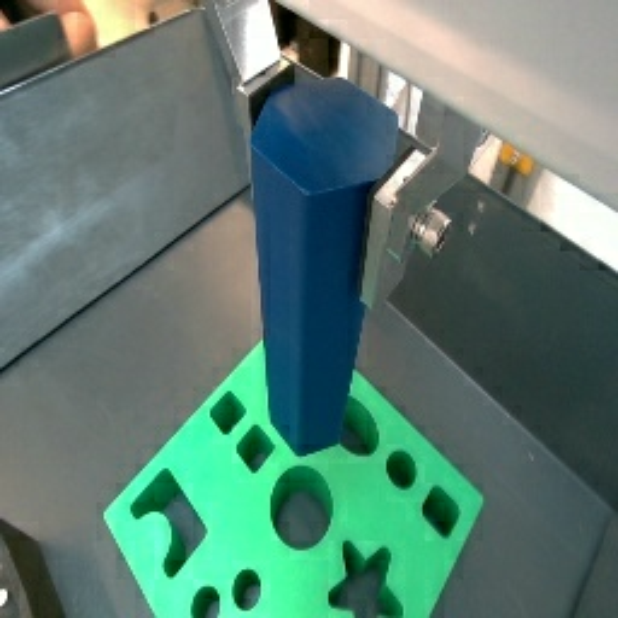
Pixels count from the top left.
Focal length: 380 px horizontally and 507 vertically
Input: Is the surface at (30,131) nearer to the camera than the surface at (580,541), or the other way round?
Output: surface at (580,541)
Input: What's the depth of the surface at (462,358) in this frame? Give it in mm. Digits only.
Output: 424
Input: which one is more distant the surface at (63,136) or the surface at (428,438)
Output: surface at (63,136)
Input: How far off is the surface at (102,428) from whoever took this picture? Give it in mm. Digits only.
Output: 400
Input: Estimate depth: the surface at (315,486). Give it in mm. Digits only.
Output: 347
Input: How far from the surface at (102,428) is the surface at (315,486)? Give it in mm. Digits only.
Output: 233
